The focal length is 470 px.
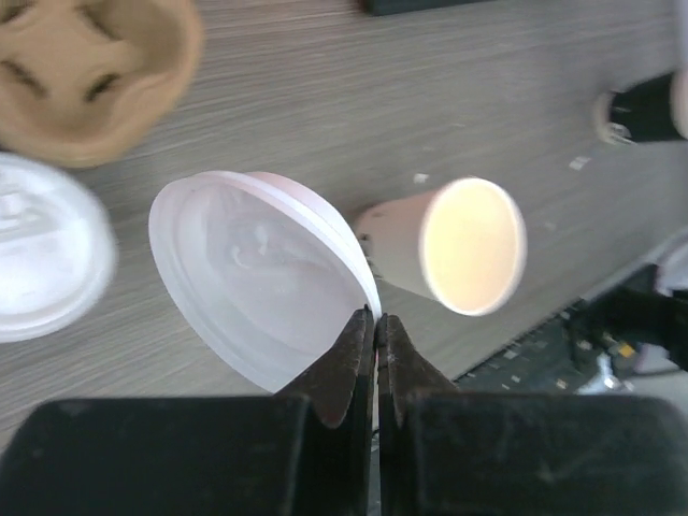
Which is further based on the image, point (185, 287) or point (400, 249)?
point (400, 249)

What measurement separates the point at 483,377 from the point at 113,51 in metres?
0.403

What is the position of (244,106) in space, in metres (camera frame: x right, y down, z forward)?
(-0.068, -0.105, 0.329)

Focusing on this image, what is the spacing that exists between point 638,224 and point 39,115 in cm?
64.0

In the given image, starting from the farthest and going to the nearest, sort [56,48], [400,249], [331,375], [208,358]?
[208,358], [400,249], [56,48], [331,375]

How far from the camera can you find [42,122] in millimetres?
230

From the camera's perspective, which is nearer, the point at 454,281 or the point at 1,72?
the point at 1,72

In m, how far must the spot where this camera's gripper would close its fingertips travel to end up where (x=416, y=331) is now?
0.275

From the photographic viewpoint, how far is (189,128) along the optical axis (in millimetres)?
313

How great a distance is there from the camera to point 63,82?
0.800 feet

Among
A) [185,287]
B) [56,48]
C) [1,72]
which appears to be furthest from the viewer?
[56,48]

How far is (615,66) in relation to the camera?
0.537 meters

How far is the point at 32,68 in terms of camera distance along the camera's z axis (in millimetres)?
238

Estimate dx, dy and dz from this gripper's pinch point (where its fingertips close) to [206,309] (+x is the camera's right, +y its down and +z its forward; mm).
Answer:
(-61, 0, 30)

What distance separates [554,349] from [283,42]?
0.418m

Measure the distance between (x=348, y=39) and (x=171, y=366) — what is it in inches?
10.81

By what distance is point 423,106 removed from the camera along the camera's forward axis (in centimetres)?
40.3

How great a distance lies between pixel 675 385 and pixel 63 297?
0.774 m

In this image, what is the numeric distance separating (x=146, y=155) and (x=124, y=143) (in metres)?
0.086

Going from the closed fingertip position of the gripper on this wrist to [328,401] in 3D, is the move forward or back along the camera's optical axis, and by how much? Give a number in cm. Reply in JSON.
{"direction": "back", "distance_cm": 7.4}

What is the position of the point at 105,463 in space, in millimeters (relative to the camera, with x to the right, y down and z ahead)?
(-16, 14, 32)

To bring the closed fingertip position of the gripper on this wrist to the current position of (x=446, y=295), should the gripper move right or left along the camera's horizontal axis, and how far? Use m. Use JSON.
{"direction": "right", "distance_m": 0.054}

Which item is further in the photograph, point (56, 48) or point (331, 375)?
point (56, 48)

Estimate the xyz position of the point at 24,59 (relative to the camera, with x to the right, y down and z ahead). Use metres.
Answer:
(-0.154, -0.096, 0.236)

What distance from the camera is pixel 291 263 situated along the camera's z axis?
6.11 inches

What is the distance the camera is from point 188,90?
0.312m

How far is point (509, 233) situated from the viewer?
1.030 feet
